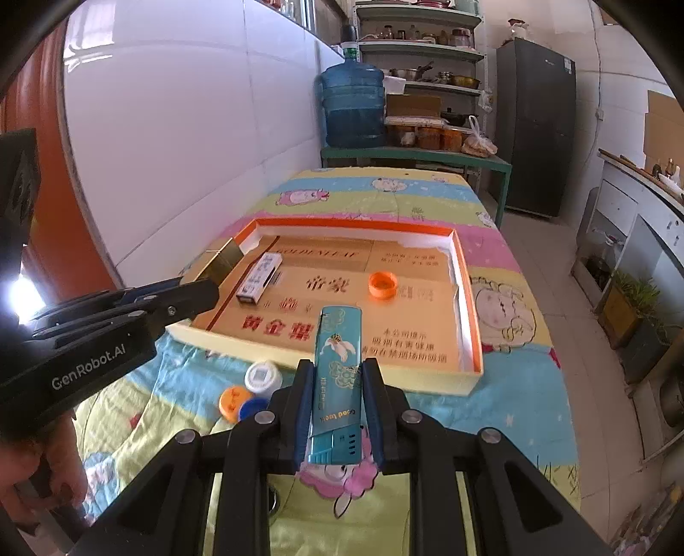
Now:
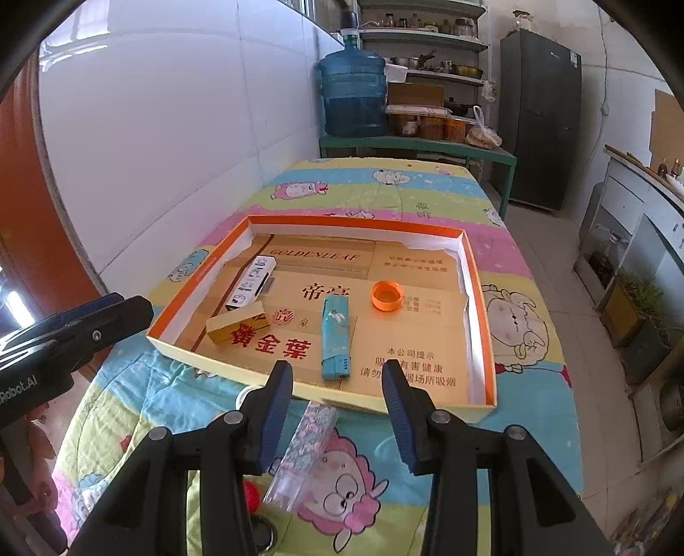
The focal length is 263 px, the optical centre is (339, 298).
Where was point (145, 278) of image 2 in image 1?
[158, 272]
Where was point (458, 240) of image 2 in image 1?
[449, 238]
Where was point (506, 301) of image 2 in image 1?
[495, 291]
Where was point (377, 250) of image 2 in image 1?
[375, 248]
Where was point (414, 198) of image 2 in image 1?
[410, 203]
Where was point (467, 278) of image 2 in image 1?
[457, 270]
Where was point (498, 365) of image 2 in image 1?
[486, 345]
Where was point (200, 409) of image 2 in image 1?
[211, 385]
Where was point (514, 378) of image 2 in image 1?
[502, 357]
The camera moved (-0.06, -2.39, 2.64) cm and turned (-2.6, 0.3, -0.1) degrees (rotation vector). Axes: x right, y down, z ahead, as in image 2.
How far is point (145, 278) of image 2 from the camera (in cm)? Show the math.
In image 1: (158, 272)
Lens distortion: too large to triangulate
Estimated depth ≈ 28.9 cm
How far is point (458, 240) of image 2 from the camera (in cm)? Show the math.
In image 1: (449, 238)
Lens distortion: too large to triangulate
Estimated depth ≈ 29.8 cm
